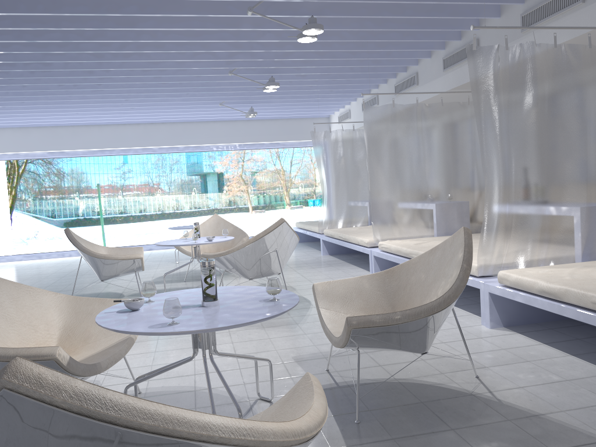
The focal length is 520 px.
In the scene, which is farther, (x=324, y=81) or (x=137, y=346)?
(x=324, y=81)

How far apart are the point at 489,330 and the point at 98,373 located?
94.6 inches

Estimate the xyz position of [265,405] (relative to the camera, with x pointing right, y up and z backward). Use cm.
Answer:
(-15, -84, -240)

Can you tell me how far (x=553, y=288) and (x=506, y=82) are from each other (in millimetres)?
1438

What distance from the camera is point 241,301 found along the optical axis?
2.18 meters

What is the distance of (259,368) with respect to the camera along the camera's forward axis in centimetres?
291

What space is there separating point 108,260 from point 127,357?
1.85 meters

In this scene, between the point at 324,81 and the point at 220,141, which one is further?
the point at 220,141

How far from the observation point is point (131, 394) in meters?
2.63

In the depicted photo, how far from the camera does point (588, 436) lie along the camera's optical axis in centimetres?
194

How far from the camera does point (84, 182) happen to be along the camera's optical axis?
37.2ft

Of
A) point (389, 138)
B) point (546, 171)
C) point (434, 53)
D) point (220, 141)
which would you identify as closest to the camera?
point (546, 171)

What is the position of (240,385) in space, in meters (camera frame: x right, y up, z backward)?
(-0.30, -0.84, -2.67)

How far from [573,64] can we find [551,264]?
4.45 feet

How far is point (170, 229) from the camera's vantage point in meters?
7.84

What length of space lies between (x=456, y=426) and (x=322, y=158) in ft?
19.4

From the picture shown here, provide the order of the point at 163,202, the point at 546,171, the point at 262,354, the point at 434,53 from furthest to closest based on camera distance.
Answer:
the point at 163,202 > the point at 434,53 > the point at 546,171 > the point at 262,354

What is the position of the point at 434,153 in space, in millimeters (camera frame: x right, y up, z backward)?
(1500, 765, -5673)

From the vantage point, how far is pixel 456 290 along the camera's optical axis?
2.16 metres

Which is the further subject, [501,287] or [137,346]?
[137,346]

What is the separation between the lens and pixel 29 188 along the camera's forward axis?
11128 mm

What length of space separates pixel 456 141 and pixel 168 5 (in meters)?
3.34

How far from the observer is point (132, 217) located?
38.0 ft
